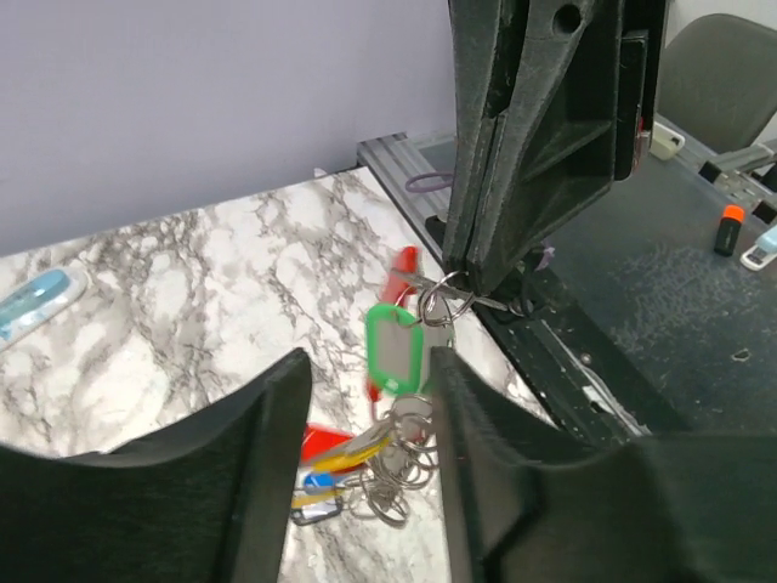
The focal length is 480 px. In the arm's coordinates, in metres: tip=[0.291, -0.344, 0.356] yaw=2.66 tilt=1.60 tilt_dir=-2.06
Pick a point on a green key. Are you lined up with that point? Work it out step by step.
Green key: pixel (395, 337)
Spot straight below the gripper: (371, 580)
Error right in the picture ≈ 0.008 m
Error up in the picture ≈ 0.012 m
Picture right, in the arm's axes = (cos(yaw), sin(yaw)) = (cos(2.66), sin(2.66)) = (-0.886, 0.463)
Picture up, in the arm's axes = (-sin(yaw), cos(yaw)) = (-0.463, -0.886)
Move = error right * picture right + error up * picture up = 0.008 * (-0.886, 0.463) + 0.012 * (-0.463, -0.886) = (-0.013, -0.007) m
Target = tip + move = (0.291, -0.344) + (-0.013, -0.007) = (0.278, -0.351) m
Distance to move = sqrt((-0.013)^2 + (-0.007)^2) = 0.015 m
Lined up (within 0.02 m)? 0.015 < 0.02, so yes
